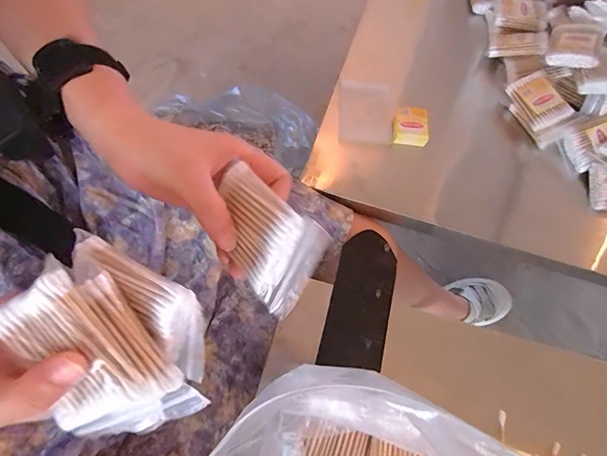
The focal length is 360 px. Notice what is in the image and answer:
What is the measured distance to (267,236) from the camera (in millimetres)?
222

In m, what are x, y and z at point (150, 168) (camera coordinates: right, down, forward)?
(-0.097, -0.039, 0.231)

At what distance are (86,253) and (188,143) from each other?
0.088 meters

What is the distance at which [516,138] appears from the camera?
0.484 metres

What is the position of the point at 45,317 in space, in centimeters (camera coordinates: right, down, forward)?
(-12.3, 4.2, 18.2)

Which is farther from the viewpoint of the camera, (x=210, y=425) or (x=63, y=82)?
(x=210, y=425)

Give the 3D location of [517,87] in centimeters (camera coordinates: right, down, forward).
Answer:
(28.3, -18.6, 45.8)

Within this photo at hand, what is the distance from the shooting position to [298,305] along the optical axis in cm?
47.2

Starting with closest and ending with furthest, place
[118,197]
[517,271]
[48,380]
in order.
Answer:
[48,380] → [118,197] → [517,271]

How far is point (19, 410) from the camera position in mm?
177

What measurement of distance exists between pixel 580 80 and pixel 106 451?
26.89 inches

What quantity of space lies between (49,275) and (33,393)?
5.3 centimetres

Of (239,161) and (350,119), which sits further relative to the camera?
(350,119)

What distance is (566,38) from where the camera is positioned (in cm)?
44.6

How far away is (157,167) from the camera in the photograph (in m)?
0.230

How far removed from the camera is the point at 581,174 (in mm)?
449

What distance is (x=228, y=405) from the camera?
37.9cm

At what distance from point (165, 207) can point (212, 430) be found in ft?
0.733

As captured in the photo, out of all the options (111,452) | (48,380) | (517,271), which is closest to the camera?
(48,380)

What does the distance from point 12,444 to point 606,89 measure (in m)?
0.679

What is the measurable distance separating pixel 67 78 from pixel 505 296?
873 millimetres

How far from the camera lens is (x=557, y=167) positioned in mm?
457

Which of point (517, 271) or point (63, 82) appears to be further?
point (517, 271)
